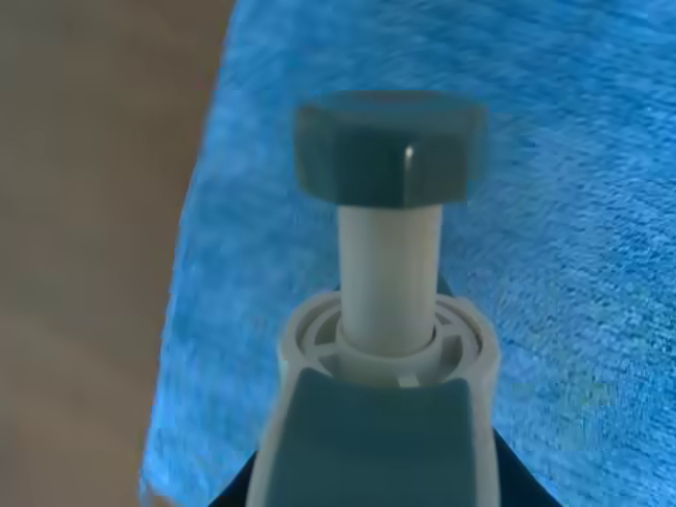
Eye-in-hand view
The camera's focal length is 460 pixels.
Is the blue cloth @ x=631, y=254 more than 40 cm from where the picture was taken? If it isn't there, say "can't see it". no
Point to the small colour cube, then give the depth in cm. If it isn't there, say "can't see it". can't see it
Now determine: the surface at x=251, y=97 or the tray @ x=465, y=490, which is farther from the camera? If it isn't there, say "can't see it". can't see it
